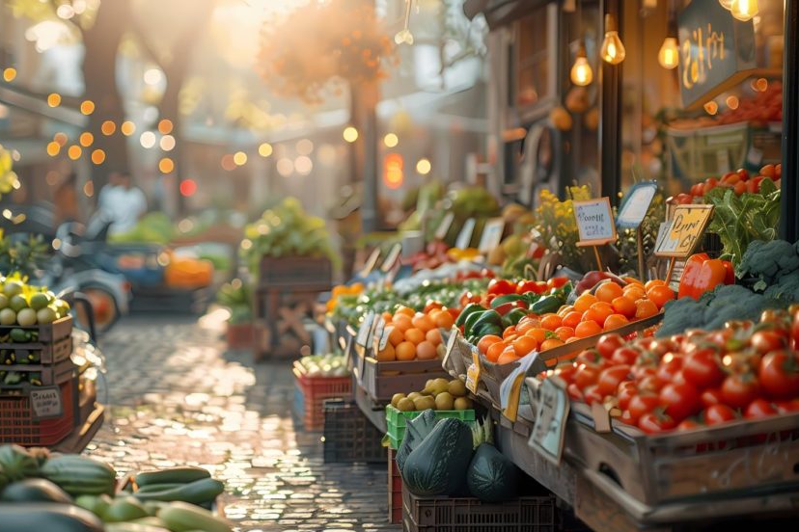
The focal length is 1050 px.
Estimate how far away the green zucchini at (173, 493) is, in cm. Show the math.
Edges: (134, 493), (222, 493)
True span ≈ 34.5 cm
Apparent span = 222 - 134 = 88 px
Depth = focal length · true span / apparent span = 1050 · 34.5 / 88 = 411.6 cm
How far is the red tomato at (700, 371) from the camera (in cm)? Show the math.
Edges: (681, 370), (723, 370)
True span ≈ 14.3 cm
Apparent span = 723 - 681 = 42 px
Depth = focal length · true span / apparent span = 1050 · 14.3 / 42 = 357.5 cm
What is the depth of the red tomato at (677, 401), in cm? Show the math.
Edges: (659, 400), (700, 400)
True span ≈ 13.8 cm
Apparent span = 700 - 659 = 41 px
Depth = focal length · true span / apparent span = 1050 · 13.8 / 41 = 353.4 cm
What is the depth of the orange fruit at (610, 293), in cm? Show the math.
Edges: (594, 292), (622, 292)
True span ≈ 15.2 cm
Apparent span = 622 - 594 = 28 px
Depth = focal length · true span / apparent span = 1050 · 15.2 / 28 = 570.0 cm
